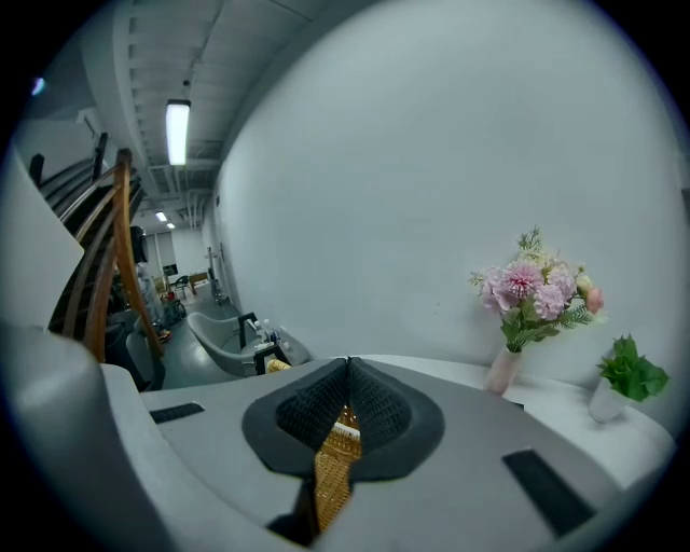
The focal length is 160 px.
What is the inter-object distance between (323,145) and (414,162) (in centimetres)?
38.9

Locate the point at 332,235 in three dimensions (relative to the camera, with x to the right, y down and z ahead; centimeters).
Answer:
(-6.1, -16.5, 61.8)

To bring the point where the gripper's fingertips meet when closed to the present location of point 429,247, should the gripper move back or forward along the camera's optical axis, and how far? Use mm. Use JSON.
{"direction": "forward", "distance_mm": 293}

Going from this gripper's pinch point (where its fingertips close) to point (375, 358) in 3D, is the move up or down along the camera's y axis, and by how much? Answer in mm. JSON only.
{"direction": "down", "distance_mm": 177}

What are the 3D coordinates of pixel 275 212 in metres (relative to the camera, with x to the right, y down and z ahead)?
(-0.428, -0.385, 0.877)

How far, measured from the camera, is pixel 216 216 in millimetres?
2437

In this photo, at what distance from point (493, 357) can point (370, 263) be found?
463 mm

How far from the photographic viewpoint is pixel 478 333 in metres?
0.355

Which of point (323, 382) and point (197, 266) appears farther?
point (197, 266)

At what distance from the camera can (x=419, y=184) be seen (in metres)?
0.372

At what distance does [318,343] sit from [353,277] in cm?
50.0

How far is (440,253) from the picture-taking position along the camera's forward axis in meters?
0.384

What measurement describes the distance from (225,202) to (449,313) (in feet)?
8.397

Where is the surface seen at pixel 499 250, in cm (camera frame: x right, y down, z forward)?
(34.5, -6.3, 29.0)

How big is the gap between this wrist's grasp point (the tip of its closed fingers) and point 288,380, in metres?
0.040

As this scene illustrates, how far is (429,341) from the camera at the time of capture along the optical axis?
1.479 feet

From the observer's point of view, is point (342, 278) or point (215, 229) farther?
point (215, 229)

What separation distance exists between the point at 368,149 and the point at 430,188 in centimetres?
24.0

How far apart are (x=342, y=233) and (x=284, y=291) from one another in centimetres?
64.1

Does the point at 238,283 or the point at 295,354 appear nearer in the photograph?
the point at 295,354

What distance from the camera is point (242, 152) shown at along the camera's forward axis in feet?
3.725

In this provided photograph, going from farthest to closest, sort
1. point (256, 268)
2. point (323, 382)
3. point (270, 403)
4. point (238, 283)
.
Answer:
point (238, 283) > point (256, 268) > point (323, 382) > point (270, 403)

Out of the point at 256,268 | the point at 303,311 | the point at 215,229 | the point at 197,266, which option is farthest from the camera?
the point at 197,266

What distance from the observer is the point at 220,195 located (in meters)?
1.956

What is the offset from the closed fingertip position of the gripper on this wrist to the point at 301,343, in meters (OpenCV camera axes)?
(-0.309, 0.385, 0.927)

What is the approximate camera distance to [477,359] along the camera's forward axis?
14.21 inches

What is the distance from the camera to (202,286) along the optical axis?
342.9 cm
